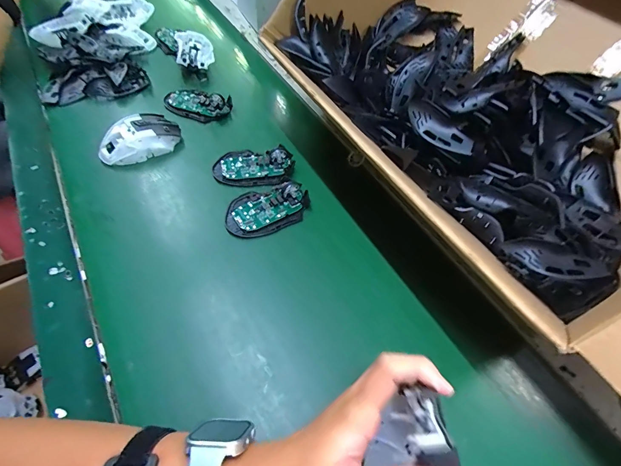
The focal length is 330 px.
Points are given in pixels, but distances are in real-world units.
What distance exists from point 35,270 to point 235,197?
0.24 meters

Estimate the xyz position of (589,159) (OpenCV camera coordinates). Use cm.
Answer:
(32.4, -8.5, 38.8)

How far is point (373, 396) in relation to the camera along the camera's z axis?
0.714 ft

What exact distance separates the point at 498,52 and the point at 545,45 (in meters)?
0.05

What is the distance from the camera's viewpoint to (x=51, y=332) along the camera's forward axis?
1.099ft

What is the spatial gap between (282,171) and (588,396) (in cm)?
44.5

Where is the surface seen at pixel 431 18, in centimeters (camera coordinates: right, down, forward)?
(18.8, -33.2, 51.9)

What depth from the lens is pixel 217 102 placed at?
0.55m

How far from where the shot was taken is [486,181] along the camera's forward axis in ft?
1.33

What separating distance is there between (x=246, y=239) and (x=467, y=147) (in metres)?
0.29

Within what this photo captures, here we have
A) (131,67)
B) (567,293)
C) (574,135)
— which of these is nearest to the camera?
(567,293)

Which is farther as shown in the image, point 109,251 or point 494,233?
point 109,251

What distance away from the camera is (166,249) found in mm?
442

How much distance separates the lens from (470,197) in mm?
385

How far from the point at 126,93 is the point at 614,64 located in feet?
2.32

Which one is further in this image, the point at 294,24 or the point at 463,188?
the point at 294,24

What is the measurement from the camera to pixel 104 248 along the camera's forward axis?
43.8 cm

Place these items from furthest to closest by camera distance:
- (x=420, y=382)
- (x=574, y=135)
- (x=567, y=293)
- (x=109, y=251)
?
(x=109, y=251) → (x=574, y=135) → (x=567, y=293) → (x=420, y=382)

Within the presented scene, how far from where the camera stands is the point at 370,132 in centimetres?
43.7

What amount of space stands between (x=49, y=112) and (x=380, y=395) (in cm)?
63.1

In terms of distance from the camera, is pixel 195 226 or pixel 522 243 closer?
pixel 522 243

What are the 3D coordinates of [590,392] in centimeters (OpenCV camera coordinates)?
(29.4, 16.7, 35.1)

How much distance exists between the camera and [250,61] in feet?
2.24
